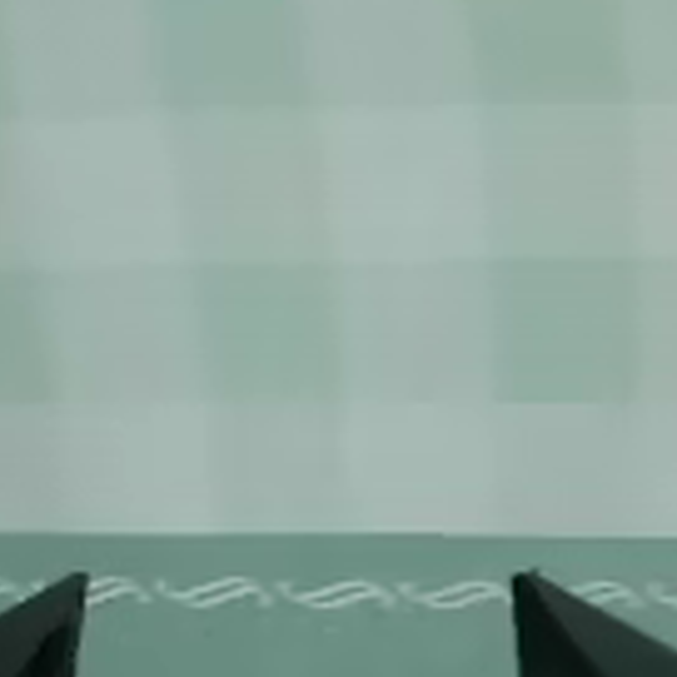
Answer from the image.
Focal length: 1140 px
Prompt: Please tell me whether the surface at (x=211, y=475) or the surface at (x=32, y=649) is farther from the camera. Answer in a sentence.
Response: My answer is the surface at (x=211, y=475).

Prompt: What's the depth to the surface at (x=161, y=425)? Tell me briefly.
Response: 337 mm.

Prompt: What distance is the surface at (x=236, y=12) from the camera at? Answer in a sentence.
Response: The depth is 318 mm.

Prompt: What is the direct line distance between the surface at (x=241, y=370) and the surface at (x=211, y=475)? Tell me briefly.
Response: Roughly 33 mm in a straight line.

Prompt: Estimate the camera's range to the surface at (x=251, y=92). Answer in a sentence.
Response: I'd estimate 322 mm.

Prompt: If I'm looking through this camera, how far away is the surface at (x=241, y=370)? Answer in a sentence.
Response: The camera is 335 mm from the surface at (x=241, y=370).

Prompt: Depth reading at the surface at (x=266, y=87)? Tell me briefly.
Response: 321 mm.

